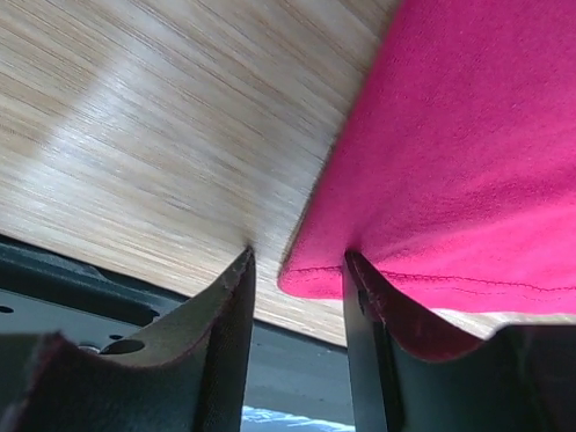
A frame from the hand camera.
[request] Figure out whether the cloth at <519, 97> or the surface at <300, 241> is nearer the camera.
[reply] The cloth at <519, 97>.
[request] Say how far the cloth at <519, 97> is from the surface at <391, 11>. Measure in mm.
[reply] Roughly 35 millimetres.
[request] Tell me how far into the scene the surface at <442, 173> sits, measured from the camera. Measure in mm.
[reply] Roughly 109 millimetres.
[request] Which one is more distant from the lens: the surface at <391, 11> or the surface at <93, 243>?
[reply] The surface at <93, 243>.
